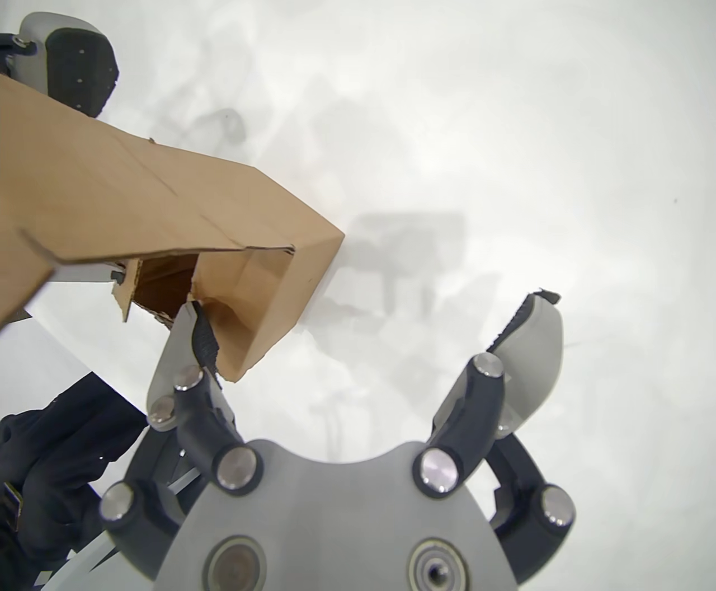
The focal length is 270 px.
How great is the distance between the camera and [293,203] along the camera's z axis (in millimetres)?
167

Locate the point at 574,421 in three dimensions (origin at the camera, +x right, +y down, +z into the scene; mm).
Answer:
(155, 97, 173)

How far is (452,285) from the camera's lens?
170 mm

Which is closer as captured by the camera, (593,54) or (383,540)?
(383,540)

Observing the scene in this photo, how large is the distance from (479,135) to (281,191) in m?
0.12

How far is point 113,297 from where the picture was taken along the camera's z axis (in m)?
0.25

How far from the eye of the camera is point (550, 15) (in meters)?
0.12

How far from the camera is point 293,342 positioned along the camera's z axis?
0.696 ft

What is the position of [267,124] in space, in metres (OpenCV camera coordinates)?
(-0.054, -0.102, 0.172)

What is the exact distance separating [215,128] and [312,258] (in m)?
0.12

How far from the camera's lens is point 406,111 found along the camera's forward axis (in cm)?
15.1

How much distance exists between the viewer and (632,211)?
0.444 ft

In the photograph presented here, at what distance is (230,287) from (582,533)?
0.33 m

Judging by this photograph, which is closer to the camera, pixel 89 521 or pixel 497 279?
pixel 497 279

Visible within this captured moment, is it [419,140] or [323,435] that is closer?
[419,140]

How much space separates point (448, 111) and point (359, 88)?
0.05 m

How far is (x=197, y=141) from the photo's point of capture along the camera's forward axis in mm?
187

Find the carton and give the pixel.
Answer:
(140,202)
